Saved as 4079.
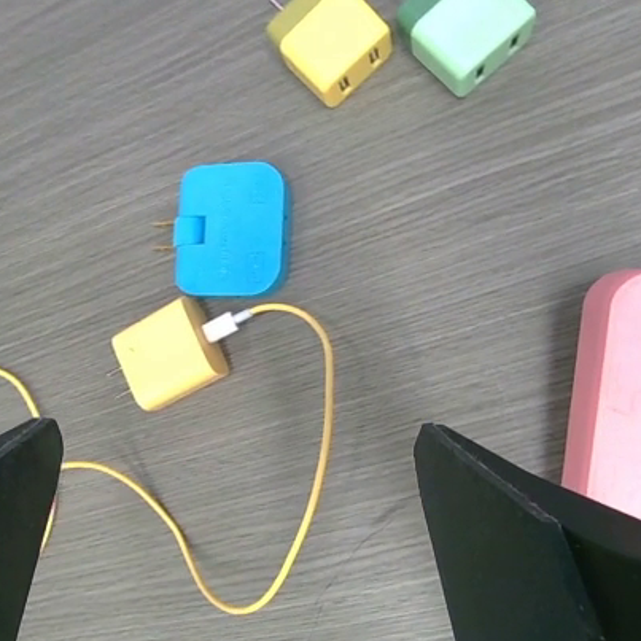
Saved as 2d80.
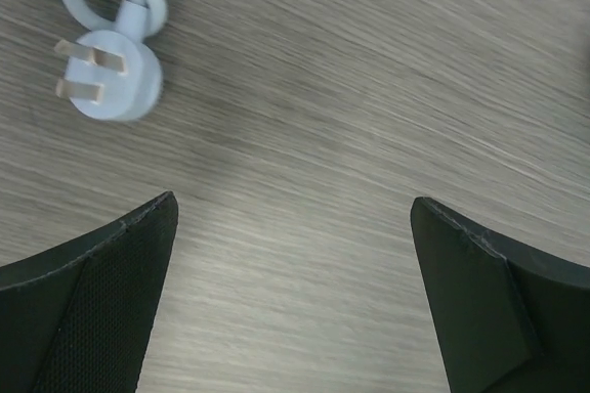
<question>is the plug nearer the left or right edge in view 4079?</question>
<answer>right</answer>
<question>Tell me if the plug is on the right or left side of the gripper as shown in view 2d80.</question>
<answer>left</answer>
